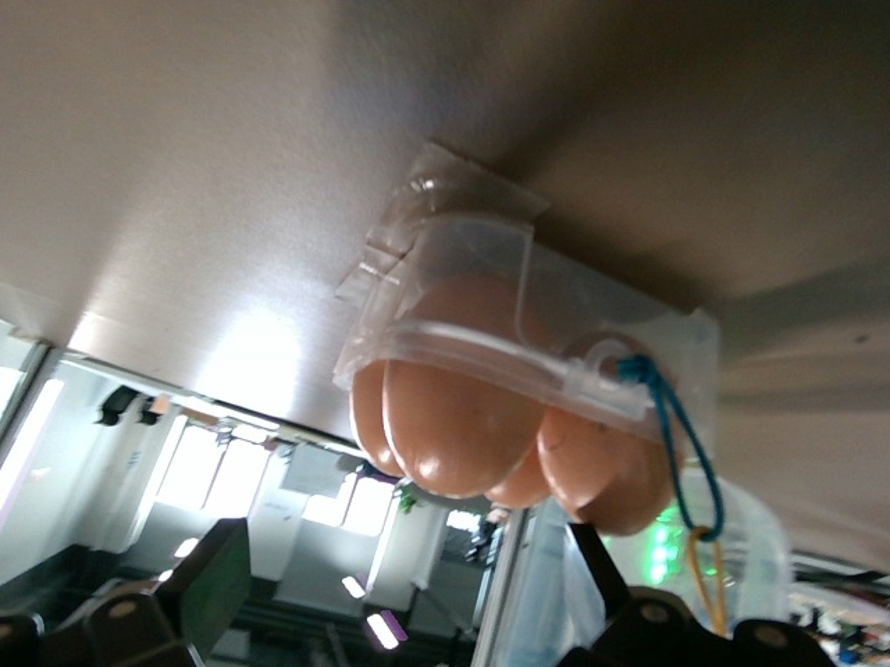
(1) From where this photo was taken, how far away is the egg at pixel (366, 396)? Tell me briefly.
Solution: The camera is 6.7 inches from the egg at pixel (366, 396).
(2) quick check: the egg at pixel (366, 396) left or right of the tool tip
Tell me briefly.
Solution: Confirmed: left.
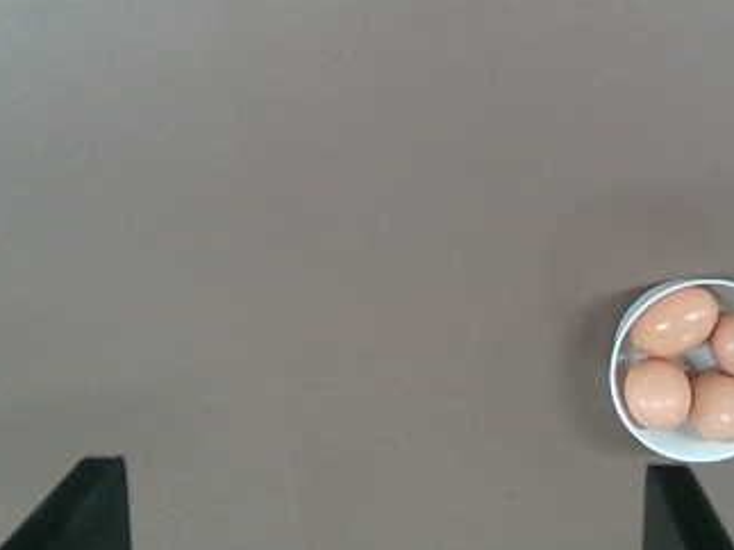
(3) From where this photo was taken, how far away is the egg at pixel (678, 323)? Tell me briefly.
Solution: The camera is 21.4 inches from the egg at pixel (678, 323).
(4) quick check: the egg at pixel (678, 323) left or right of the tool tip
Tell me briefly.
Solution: Confirmed: right.
